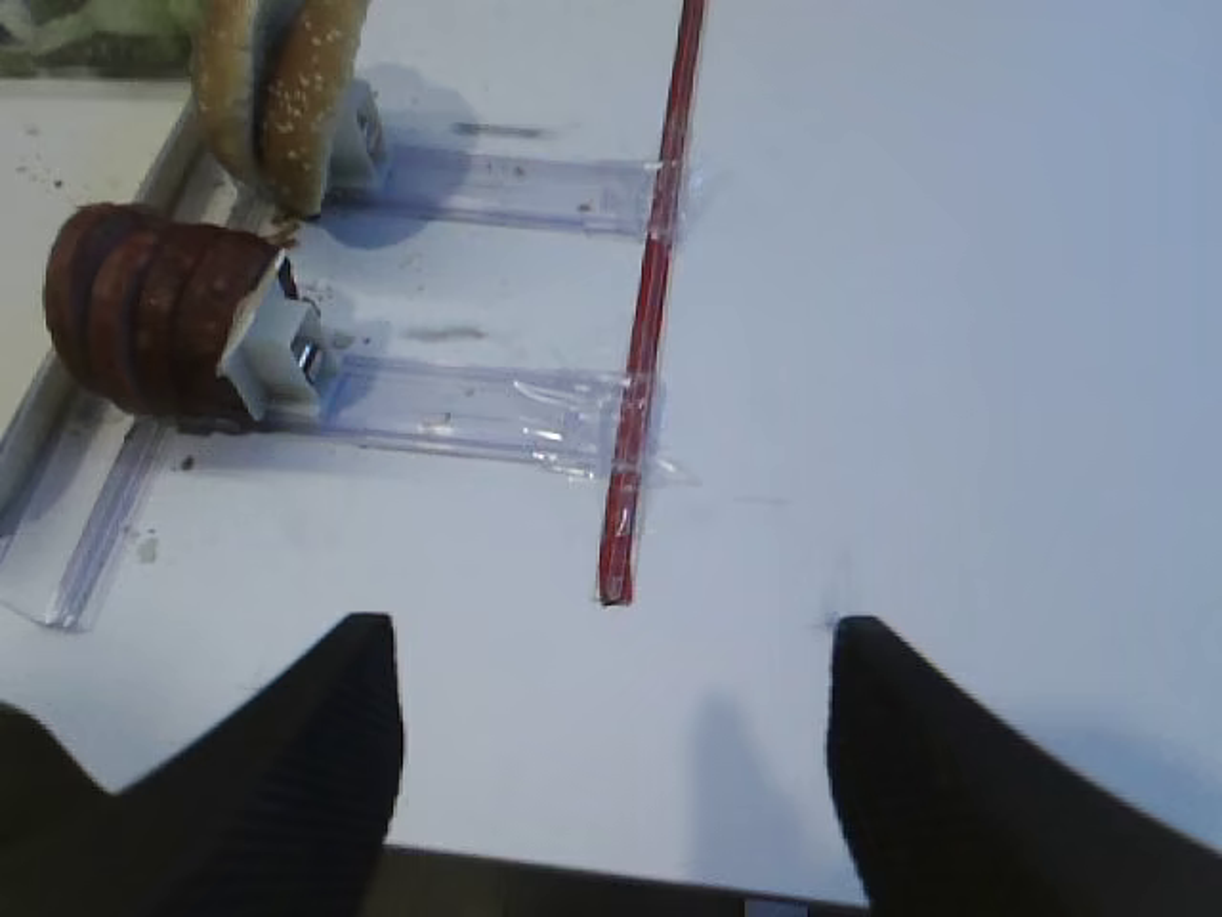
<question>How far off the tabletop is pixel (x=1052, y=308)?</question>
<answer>about 0.000 m</answer>
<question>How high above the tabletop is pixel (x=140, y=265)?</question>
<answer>about 0.061 m</answer>
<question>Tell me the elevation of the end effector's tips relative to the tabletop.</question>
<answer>about 0.158 m</answer>
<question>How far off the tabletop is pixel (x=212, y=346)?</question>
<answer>about 0.048 m</answer>
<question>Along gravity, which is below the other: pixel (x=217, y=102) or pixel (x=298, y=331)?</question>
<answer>pixel (x=298, y=331)</answer>
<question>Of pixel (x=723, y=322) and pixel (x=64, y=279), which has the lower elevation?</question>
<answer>pixel (x=723, y=322)</answer>
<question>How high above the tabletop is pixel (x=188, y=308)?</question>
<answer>about 0.055 m</answer>
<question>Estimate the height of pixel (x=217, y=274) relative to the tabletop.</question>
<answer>about 0.056 m</answer>
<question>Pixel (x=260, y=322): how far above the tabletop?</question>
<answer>about 0.047 m</answer>
